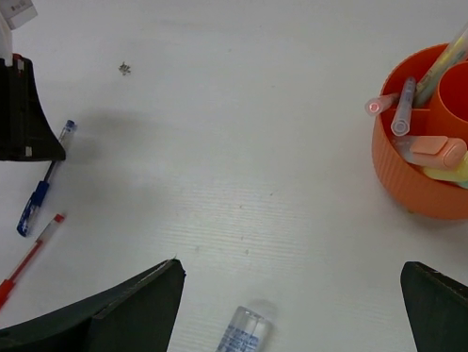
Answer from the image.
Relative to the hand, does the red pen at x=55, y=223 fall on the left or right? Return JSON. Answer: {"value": "left"}
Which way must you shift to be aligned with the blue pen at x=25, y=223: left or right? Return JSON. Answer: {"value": "left"}
